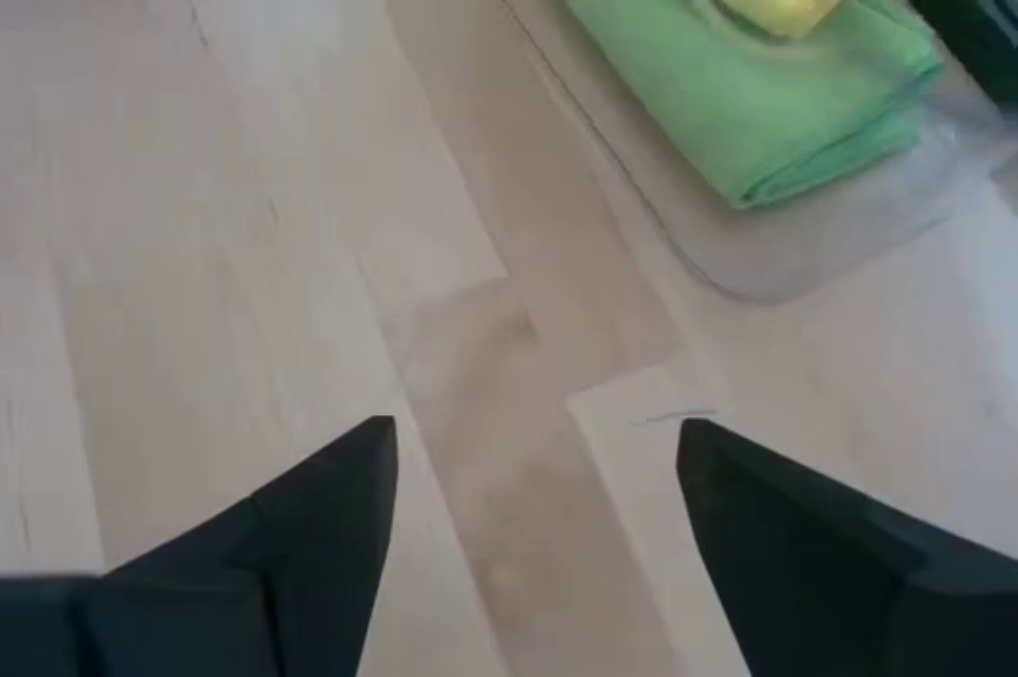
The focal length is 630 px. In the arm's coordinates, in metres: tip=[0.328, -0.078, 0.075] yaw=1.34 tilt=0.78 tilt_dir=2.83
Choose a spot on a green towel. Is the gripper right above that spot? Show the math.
Green towel: at (763, 97)
Spot straight below the gripper: (504, 524)
Gap right in the image ≈ 0.091 m
Gap up in the image ≈ 0.146 m
Image right, in the arm's axes = (cos(yaw), sin(yaw)) = (cos(1.34), sin(1.34)) = (0.229, 0.973)
Image up, in the arm's axes = (-sin(yaw), cos(yaw)) = (-0.973, 0.229)
Move = gap right * image right + gap up * image up = 0.091 * (0.229, 0.973) + 0.146 * (-0.973, 0.229) = (-0.121, 0.122) m
Target = tip + move = (0.328, -0.078) + (-0.121, 0.122) = (0.207, 0.044) m
Length of the move = sqrt((-0.121)^2 + 0.122^2) = 0.172 m
Lined up (within 0.02 m)? 0.172 >= 0.02, so no
